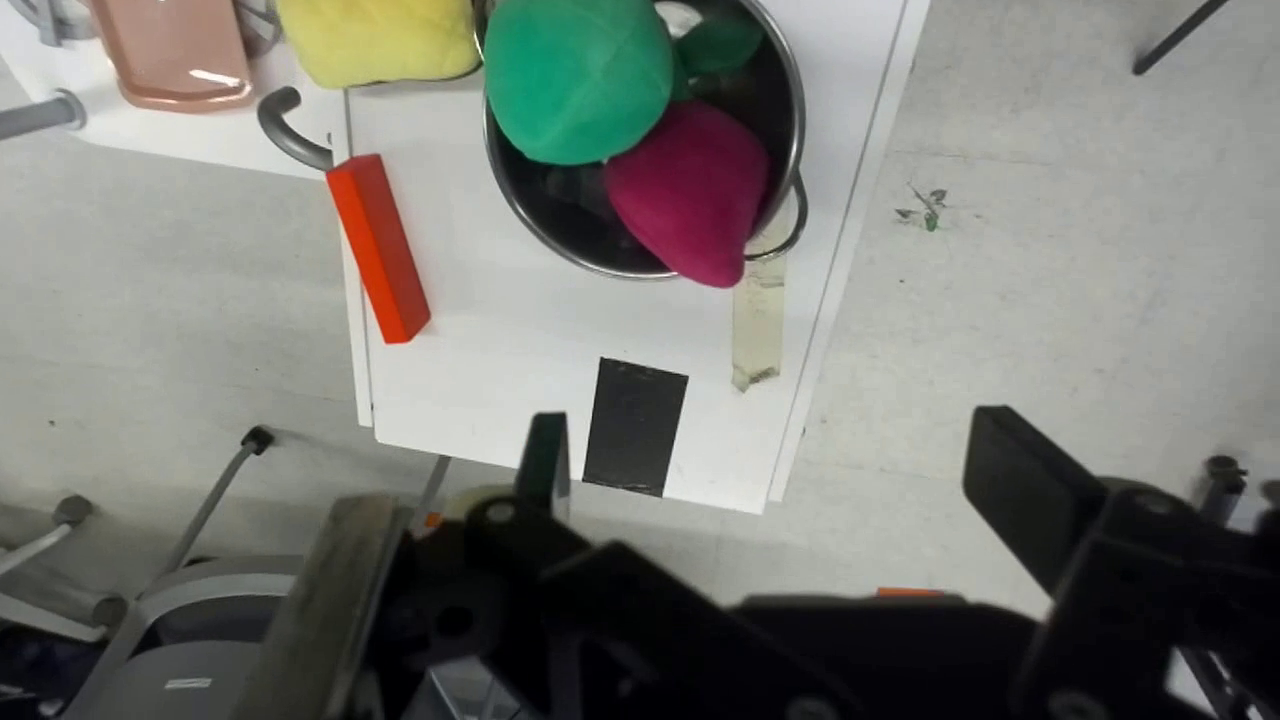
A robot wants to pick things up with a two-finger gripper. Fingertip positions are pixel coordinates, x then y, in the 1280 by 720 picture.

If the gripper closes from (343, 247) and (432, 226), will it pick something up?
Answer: Yes

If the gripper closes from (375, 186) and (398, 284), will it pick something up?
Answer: No

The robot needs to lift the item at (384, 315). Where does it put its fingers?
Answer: [[335, 255], [445, 231]]

